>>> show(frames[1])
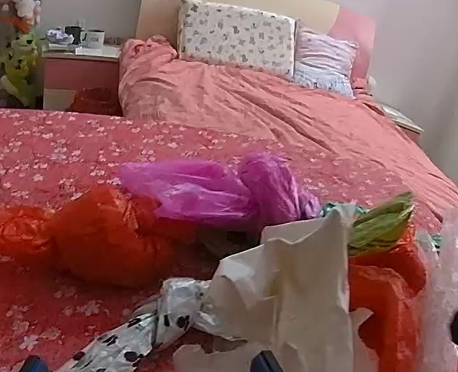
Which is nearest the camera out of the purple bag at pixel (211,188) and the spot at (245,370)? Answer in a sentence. That's the spot at (245,370).
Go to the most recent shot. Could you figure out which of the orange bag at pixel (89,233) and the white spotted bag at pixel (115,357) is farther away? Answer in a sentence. It would be the orange bag.
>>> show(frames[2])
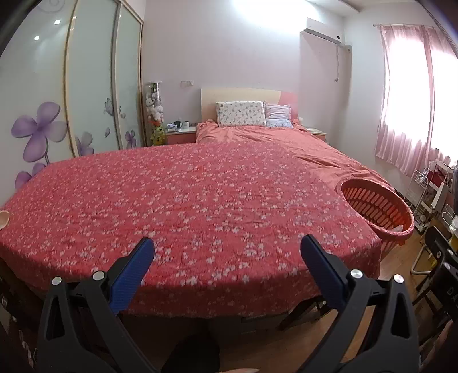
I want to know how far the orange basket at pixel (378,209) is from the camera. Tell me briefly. Roughly 459 mm from the viewpoint.
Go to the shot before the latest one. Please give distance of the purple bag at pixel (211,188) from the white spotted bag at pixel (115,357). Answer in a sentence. The distance is about 131 mm.
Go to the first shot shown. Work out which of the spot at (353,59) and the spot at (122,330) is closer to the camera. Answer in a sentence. That would be the spot at (122,330).
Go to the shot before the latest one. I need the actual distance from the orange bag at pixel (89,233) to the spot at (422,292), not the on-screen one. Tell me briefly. Looks like 191 mm.
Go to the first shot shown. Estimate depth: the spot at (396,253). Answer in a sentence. The camera is 208 mm from the spot at (396,253).
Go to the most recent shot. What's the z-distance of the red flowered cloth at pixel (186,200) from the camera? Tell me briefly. Around 350 mm.
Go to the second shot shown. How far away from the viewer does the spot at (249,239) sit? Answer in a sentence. The depth is 264 mm.
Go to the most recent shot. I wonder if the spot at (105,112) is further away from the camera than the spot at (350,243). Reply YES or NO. YES
